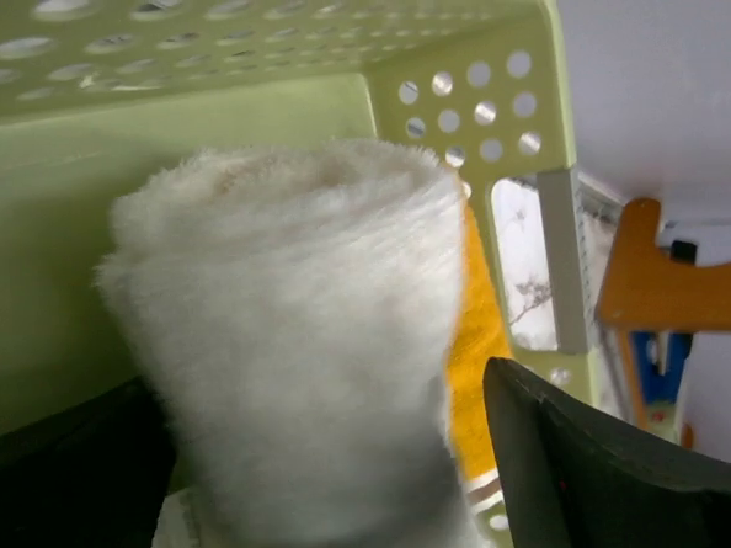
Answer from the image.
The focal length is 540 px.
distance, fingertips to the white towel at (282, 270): 5.6 cm
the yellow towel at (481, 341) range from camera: 19.3 cm
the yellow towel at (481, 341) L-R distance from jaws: Right by 5.1 cm
